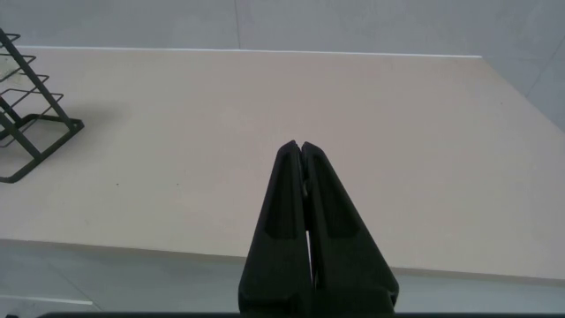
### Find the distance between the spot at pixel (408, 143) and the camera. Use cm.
45.8

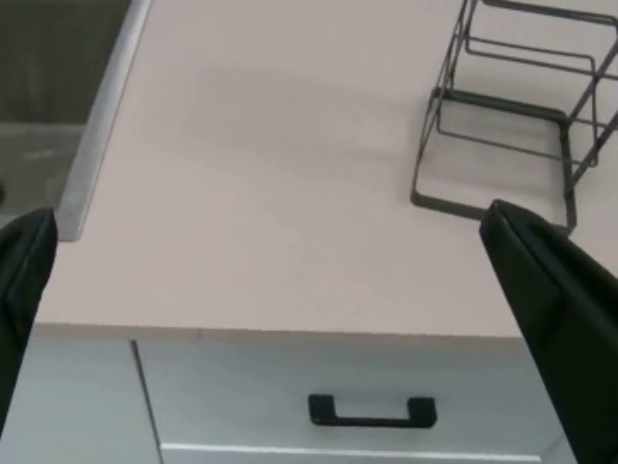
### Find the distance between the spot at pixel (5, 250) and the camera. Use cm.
10.1

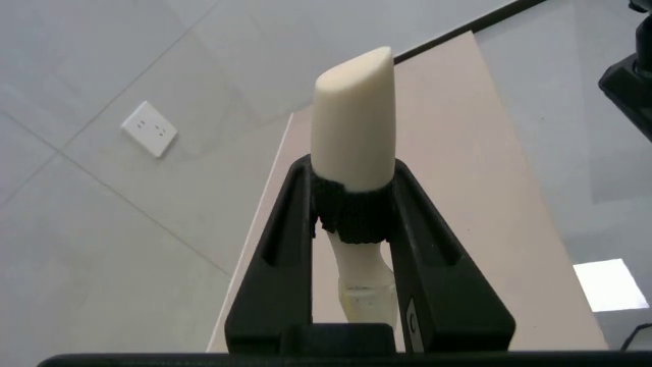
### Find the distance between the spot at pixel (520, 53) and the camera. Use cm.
192.1

